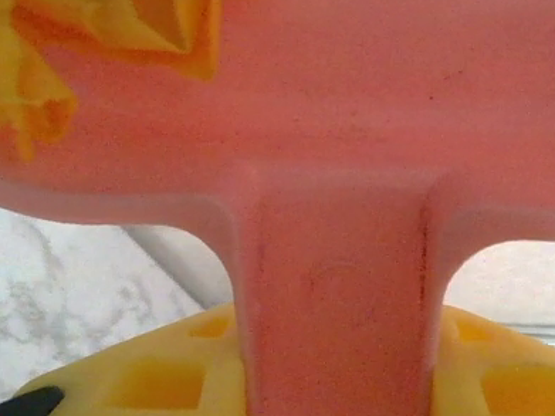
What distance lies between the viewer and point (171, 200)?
0.241ft

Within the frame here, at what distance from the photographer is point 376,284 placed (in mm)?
76

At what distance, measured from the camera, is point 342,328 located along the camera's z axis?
7.9cm

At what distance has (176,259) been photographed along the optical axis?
2.797 feet

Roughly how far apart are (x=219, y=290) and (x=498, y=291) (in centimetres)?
44.8

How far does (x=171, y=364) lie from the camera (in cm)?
7.8

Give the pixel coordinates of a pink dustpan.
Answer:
(480,36)

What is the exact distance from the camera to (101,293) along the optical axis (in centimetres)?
70.8

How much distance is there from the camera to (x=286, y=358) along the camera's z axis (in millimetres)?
81

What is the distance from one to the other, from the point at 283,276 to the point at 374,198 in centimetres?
1.6

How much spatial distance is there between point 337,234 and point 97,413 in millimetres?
36

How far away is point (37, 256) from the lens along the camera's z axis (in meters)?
0.594

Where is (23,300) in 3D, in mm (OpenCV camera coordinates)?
(-246, 89, 577)

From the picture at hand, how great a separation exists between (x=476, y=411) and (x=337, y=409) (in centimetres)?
2.4

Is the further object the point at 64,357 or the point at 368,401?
the point at 64,357

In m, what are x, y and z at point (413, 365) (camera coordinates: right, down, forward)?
(0.019, 0.022, 0.079)

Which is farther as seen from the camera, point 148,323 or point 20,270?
point 148,323

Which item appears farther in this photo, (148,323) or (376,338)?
(148,323)
